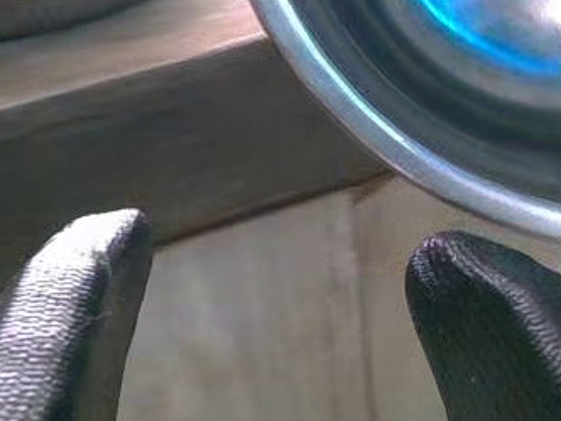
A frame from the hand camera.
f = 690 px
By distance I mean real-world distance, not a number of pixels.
Distance, the spot at pixel (185, 295) to the spot at pixel (117, 60)? No need to be exact. Around 13 cm.
Could you estimate how far the spot at pixel (206, 222) is from the camera? No need to be exact. Around 31 cm.
Estimate depth: the spot at pixel (289, 224). No need to be exact. Around 35 cm.
I want to know how far the spot at pixel (479, 239) is from the camera. No need to be exact. Around 10 cm.
Is the spot at pixel (117, 60) farther from the camera than the spot at pixel (185, 295), or is it the other way around? The spot at pixel (185, 295).
depth of the spot at pixel (9, 147)
No need to be exact. Around 26 cm.
From where this photo was taken, how far away is the spot at pixel (482, 105)? No need to be exact. Around 15 cm.
